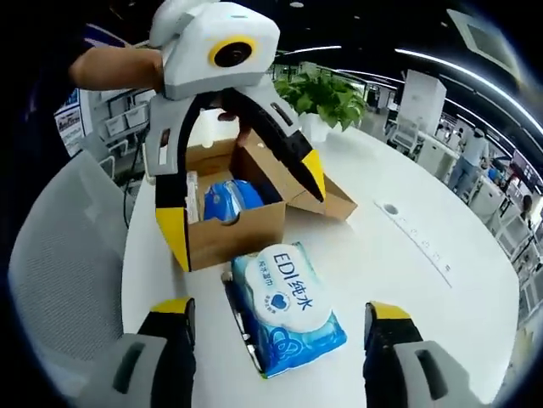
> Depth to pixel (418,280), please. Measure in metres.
0.245
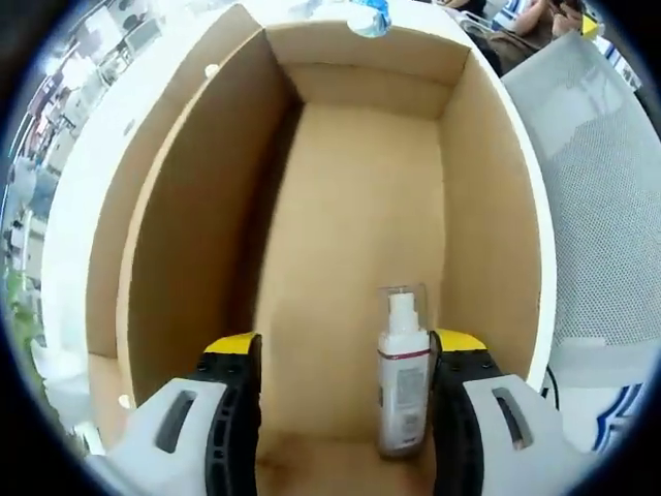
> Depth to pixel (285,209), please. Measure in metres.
0.156
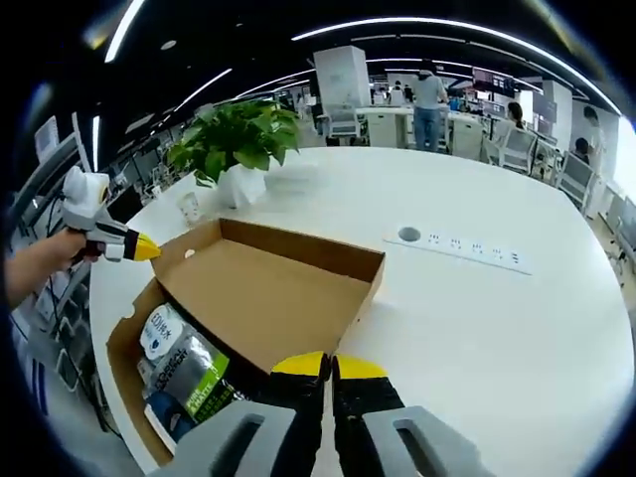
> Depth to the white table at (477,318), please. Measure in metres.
0.215
